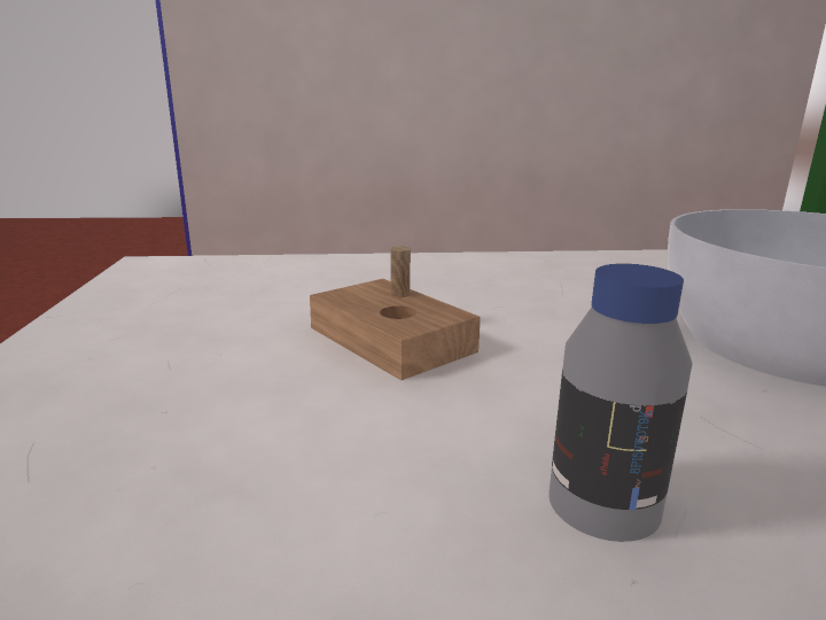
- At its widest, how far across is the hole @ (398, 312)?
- 2.4 cm
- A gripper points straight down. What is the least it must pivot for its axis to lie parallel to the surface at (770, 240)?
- 8°
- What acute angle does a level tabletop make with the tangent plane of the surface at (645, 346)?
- 64°
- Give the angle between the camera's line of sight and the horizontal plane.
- 20°
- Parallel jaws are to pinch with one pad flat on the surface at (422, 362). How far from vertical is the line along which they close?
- 90°
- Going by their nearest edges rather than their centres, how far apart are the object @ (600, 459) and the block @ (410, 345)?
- 11.7 cm
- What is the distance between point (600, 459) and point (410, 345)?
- 15.1 cm
